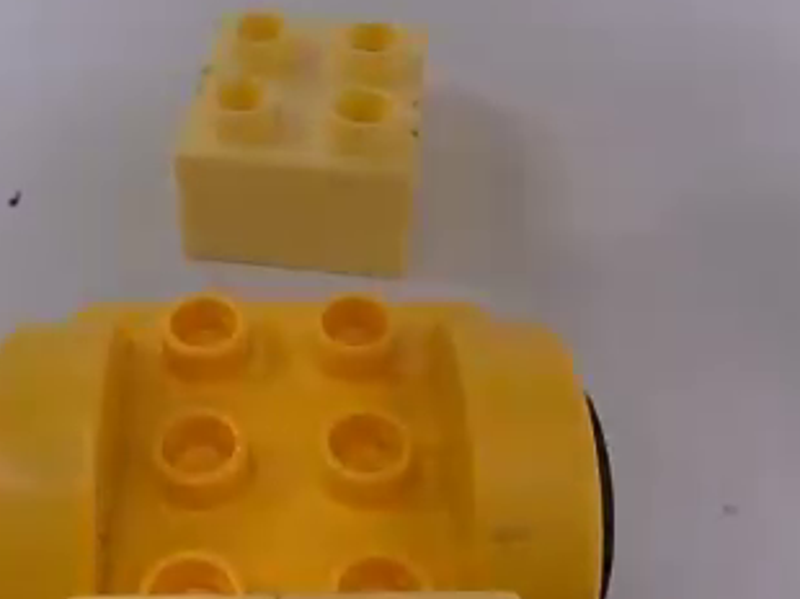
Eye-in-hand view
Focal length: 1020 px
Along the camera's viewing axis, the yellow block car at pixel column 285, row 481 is 9.6cm out.
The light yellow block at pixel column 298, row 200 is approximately 3.3cm in width.
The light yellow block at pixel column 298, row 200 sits 13.9cm from the camera.
